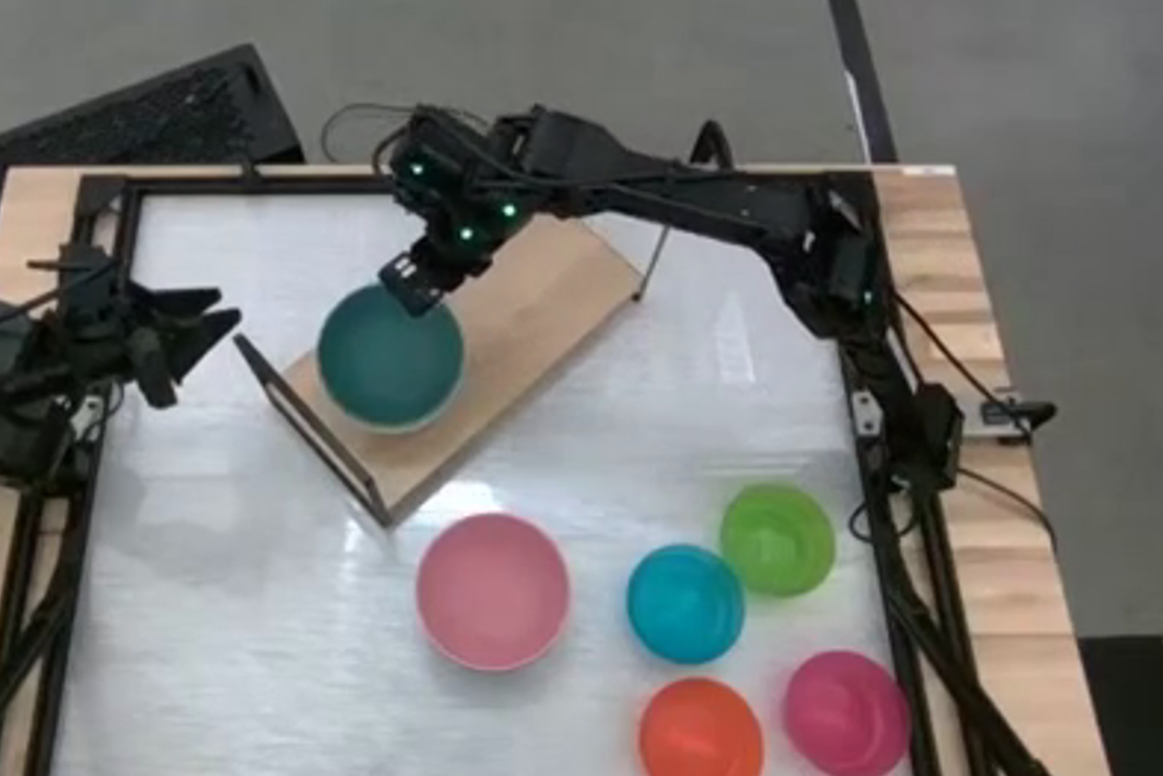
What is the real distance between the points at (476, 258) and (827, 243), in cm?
30.3
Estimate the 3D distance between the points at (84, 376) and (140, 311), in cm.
8.9
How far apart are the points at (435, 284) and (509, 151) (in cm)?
14.3
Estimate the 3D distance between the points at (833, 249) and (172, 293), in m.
0.549
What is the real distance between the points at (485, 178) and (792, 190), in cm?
23.8
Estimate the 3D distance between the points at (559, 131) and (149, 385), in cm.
36.7
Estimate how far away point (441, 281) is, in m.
0.850
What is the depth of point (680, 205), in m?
0.723
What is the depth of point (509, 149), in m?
0.775
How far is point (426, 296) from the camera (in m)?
0.836
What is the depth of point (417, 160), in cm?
77.8
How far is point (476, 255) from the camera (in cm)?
86.3
